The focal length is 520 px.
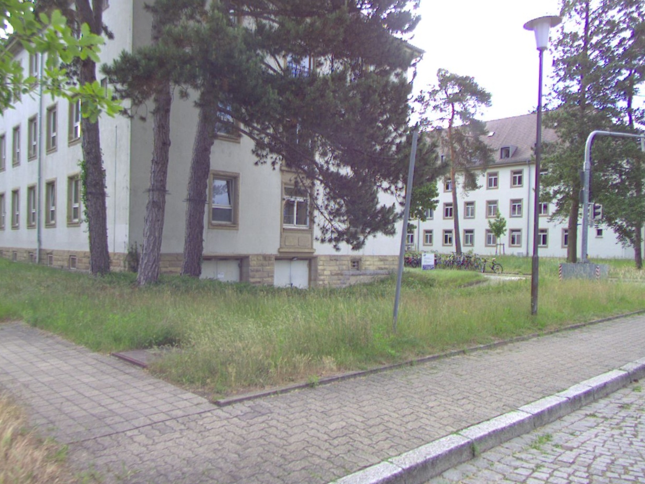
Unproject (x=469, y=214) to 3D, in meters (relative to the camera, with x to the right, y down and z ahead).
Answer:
(18.70, -3.38, 71.23)

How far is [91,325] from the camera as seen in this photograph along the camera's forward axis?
24.6 ft

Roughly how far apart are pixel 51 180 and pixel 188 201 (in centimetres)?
1176

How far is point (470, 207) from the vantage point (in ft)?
234

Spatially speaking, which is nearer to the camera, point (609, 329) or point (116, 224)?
point (609, 329)

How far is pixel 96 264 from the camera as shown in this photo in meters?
13.8

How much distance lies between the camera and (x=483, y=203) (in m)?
69.9

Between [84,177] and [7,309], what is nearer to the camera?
[7,309]

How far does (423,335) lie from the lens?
25.1ft

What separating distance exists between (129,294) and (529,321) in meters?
7.86

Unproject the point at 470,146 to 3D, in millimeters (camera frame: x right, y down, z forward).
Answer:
(16296, -10276, 61697)

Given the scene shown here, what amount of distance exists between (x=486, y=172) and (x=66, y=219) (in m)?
58.1

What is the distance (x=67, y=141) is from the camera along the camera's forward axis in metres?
21.5

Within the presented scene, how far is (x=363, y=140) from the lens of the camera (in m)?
16.2

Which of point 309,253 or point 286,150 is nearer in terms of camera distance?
point 286,150

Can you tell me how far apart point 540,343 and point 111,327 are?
20.6ft

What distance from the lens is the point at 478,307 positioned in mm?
10031

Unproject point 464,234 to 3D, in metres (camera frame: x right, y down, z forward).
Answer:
(18.16, -0.90, 71.59)

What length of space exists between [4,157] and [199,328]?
93.0ft

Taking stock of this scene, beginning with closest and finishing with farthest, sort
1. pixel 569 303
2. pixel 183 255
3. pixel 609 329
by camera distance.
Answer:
pixel 609 329, pixel 569 303, pixel 183 255

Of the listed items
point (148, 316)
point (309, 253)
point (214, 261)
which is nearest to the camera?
point (148, 316)

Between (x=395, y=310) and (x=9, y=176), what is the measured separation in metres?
27.4

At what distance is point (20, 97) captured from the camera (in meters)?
3.23
